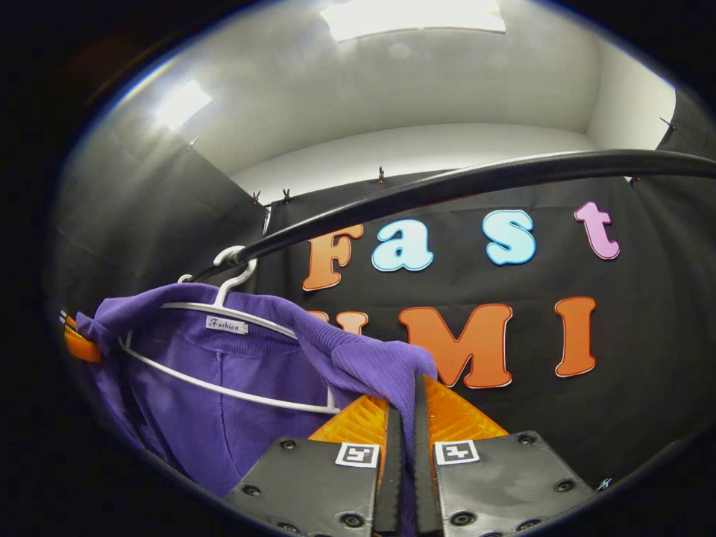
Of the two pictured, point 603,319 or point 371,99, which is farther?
point 371,99

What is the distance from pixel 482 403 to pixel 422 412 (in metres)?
0.719

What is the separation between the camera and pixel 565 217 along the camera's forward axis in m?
0.625

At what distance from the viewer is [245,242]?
1.155 metres

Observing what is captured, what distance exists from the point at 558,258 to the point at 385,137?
1.656 meters

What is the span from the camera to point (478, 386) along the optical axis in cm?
58.3

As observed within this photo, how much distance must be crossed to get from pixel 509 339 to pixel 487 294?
18.3cm

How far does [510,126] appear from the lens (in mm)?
1322

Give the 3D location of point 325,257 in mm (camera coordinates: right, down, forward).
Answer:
(-138, -52, 1004)

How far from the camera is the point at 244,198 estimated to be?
113.1cm

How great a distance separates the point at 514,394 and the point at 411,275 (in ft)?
1.914

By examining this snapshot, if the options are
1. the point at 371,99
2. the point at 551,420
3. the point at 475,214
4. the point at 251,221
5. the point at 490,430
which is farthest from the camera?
the point at 371,99

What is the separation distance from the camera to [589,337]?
0.461 meters

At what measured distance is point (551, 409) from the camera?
44.1cm

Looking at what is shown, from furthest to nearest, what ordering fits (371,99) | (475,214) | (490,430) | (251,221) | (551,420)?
1. (371,99)
2. (251,221)
3. (475,214)
4. (551,420)
5. (490,430)

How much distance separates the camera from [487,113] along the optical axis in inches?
53.15

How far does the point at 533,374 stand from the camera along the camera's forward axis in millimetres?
520

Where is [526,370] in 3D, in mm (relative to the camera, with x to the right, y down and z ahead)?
(503, 361, 535)

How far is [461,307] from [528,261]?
0.297 metres

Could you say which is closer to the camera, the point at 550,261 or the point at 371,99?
the point at 550,261

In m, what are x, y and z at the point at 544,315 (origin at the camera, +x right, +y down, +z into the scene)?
(0.574, 0.167, 0.567)

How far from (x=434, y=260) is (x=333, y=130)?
1790 millimetres

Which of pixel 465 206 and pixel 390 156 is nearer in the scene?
pixel 465 206
